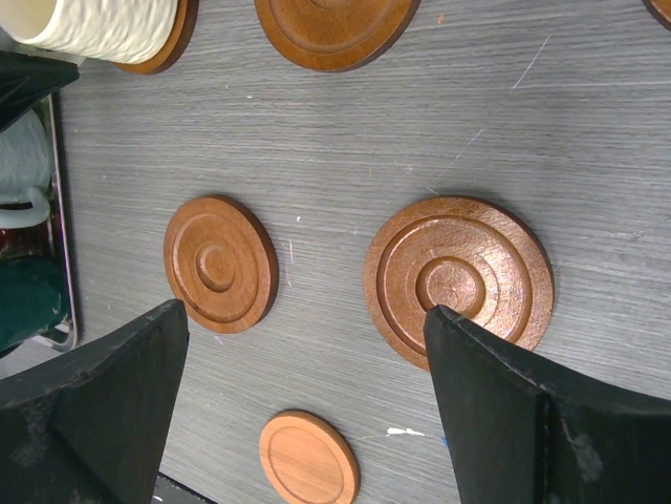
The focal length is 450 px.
Input: Distance of the point at <525, 26> from the lens?
Output: 9.1 inches
Input: Need the closer of the point at <528, 264> and the point at <389, 206> to the camera.
Output: the point at <528, 264>
Input: camera to the point at <264, 387> distance pls
Output: 14.5 inches
Input: What depth does the camera see the point at <343, 44> at?
Output: 10.5 inches
Input: The point at <547, 336> is how far from the point at <525, 26>?
Output: 6.5 inches
Input: Along the viewing direction, how far away is the point at <547, 336>?
Output: 10.2 inches
